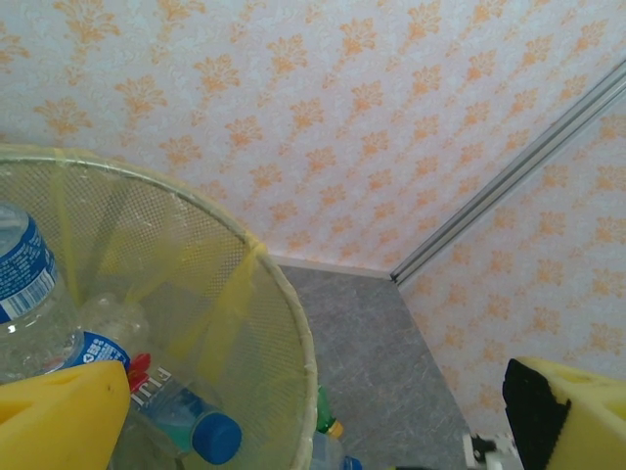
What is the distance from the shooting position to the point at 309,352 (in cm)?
25.8

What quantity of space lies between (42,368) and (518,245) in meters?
0.813

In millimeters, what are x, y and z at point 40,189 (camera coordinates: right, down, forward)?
(-177, -31, 252)

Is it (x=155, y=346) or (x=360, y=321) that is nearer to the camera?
(x=155, y=346)

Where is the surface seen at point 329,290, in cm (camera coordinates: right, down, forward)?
(4.3, 11.1, 78.5)

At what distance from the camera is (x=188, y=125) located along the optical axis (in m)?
0.518

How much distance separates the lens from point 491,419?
77.8cm

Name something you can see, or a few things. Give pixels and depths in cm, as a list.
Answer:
- blue label (24, 284): 21.6 cm
- bin (286, 299): 28.5 cm
- blue-capped bottle (191, 423): 28.8 cm

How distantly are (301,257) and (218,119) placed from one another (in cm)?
38.1

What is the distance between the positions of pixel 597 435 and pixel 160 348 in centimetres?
35.6

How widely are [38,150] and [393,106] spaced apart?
1.606 ft

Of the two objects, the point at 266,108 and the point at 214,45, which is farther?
the point at 266,108

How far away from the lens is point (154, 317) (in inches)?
14.03

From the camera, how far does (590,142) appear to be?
0.711 metres

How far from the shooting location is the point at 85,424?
0.262ft

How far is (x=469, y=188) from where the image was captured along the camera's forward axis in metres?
0.824

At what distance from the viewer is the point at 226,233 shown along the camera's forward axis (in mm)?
304

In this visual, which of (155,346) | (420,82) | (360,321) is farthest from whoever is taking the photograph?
(360,321)
